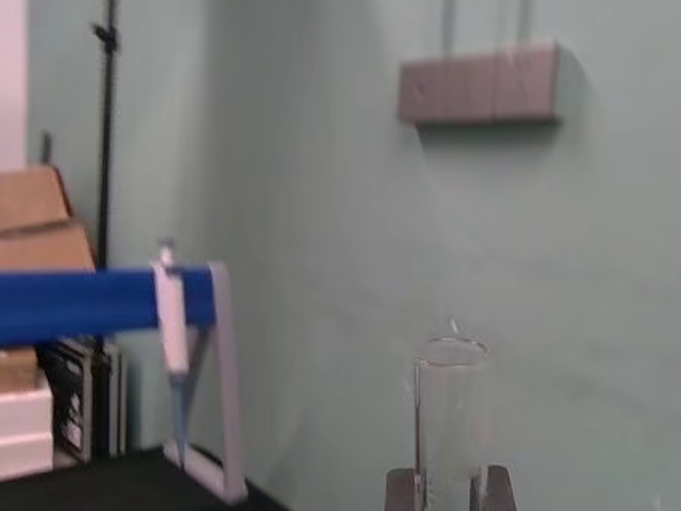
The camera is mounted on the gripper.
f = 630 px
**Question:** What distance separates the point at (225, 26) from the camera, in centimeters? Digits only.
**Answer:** 139.1

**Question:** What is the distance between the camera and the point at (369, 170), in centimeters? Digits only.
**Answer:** 103.9

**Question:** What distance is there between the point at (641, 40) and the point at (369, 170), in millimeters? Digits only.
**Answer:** 472

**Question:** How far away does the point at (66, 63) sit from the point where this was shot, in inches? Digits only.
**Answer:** 86.4

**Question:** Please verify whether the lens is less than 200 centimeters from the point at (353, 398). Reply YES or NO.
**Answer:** YES

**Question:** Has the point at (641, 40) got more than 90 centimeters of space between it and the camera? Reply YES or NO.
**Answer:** NO

